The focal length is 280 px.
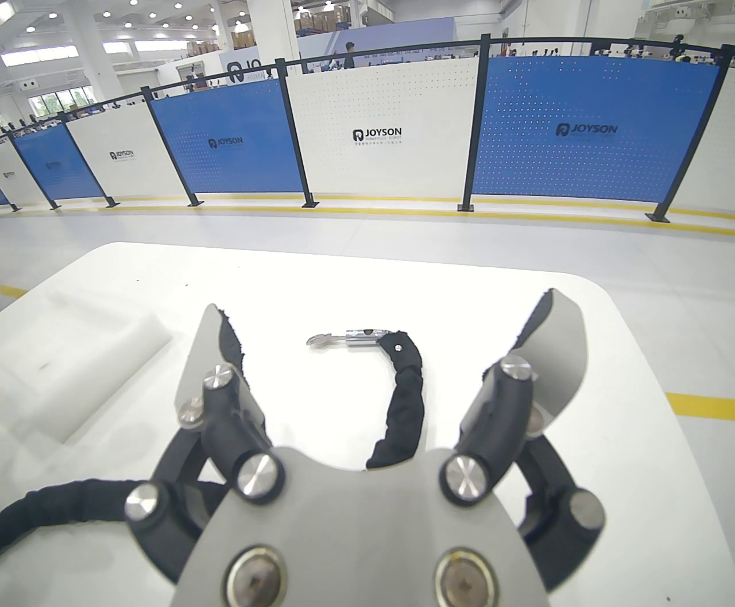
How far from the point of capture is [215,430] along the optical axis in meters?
0.07

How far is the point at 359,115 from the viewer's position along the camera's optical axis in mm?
2174

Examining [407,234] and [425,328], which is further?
[407,234]

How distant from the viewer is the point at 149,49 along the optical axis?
4.54 m

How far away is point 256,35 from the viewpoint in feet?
11.61

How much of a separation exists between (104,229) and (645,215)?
5.10 m

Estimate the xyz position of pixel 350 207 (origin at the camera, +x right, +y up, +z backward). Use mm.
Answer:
(-157, 813, -2623)

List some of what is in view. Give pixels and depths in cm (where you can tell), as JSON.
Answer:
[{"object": "cable", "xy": [402, 396]}, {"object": "small metal key", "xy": [318, 339], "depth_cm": 34.0}]

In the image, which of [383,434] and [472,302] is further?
[472,302]

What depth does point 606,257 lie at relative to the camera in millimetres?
1678

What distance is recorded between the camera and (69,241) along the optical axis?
2639 mm

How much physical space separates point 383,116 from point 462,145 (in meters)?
0.66

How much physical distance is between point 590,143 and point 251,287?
2491mm

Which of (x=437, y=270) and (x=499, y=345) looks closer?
(x=499, y=345)

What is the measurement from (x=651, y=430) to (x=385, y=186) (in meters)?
2.52

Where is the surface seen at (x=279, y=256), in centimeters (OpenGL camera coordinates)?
(-15.9, 6.5, -50.1)

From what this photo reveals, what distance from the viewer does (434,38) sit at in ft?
10.09

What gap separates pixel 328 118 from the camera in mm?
2246
